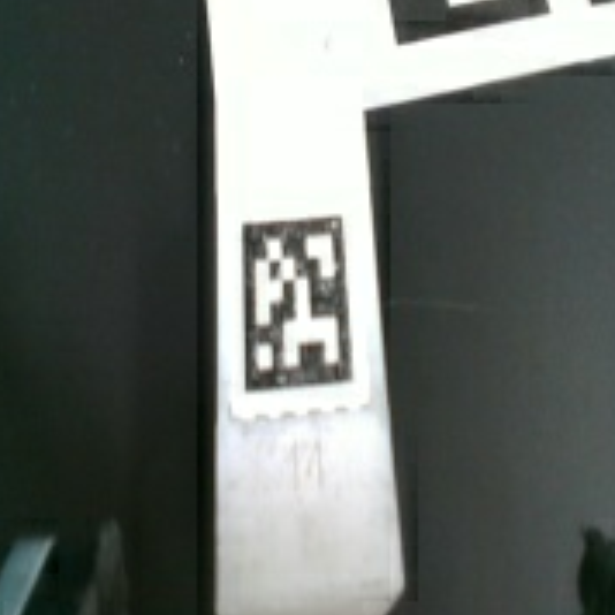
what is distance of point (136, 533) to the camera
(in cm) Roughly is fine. 12
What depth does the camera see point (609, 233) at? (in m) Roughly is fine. 0.15
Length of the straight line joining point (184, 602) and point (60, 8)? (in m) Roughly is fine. 0.10
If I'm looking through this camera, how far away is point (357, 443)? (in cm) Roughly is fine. 9
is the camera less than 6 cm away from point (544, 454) no
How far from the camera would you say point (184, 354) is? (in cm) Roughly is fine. 13
